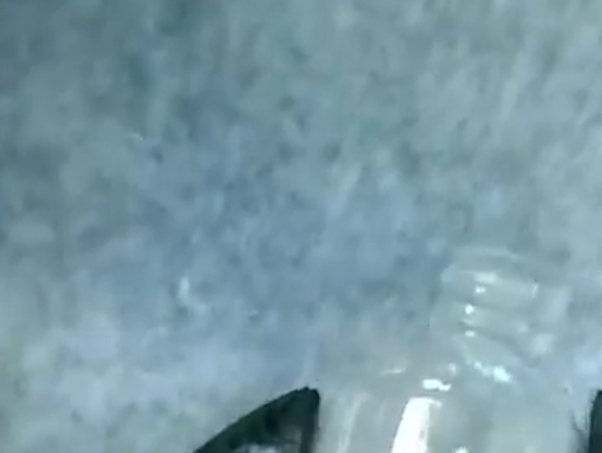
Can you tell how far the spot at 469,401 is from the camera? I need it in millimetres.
122 mm
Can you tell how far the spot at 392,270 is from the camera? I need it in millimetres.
124 mm
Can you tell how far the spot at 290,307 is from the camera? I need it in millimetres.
128 mm
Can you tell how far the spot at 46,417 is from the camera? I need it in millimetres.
138 mm
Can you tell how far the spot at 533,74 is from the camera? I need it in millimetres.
114 mm
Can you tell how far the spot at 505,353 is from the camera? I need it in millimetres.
124 mm
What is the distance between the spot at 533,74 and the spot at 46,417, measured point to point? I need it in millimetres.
103 mm
